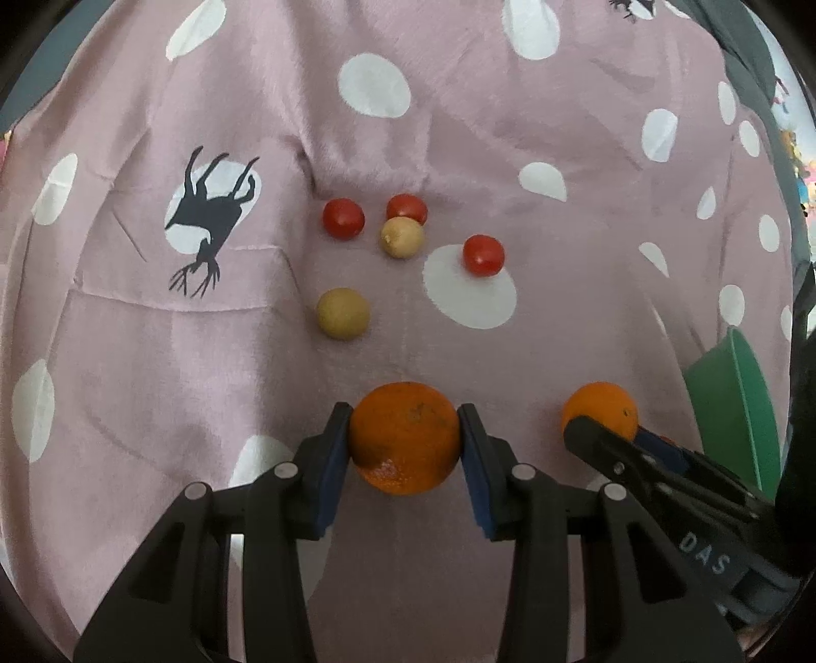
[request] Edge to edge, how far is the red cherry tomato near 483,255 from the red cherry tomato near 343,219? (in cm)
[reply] 6.7
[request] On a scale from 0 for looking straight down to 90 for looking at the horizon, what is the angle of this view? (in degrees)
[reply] 34
